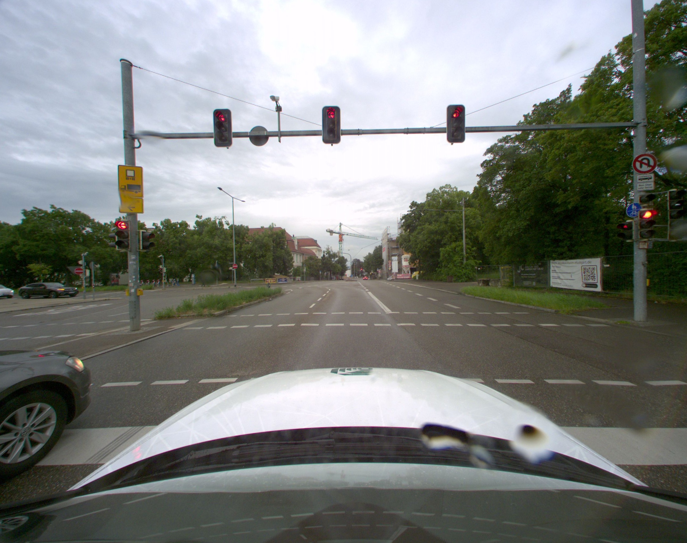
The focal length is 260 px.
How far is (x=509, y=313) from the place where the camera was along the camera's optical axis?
9272 millimetres

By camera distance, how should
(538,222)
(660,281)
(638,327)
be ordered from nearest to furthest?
(638,327) < (660,281) < (538,222)

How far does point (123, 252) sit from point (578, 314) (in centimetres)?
6467

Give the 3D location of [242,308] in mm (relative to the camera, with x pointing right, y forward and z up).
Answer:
(-4929, 12018, -1784)

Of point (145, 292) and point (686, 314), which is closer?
point (686, 314)

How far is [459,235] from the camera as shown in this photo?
36.6 m

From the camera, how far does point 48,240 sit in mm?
39742

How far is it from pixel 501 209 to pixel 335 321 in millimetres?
15942

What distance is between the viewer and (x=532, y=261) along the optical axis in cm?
1752

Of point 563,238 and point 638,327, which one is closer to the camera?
point 638,327

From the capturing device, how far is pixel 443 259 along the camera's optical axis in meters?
37.1

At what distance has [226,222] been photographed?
52.9m

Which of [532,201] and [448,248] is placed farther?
[448,248]

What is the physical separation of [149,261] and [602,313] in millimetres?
59640

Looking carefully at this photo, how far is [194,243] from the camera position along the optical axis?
188 ft

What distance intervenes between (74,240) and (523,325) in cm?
6407

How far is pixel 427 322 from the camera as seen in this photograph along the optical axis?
7.71 m

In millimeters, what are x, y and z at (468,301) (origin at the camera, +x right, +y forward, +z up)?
(6238, 13342, -1630)

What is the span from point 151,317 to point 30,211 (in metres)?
53.8

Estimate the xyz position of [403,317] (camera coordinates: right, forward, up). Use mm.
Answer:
(1824, 8485, -1550)

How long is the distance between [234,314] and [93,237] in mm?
52417

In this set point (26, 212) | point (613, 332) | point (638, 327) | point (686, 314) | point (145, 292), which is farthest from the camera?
point (26, 212)

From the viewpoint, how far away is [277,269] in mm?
60067
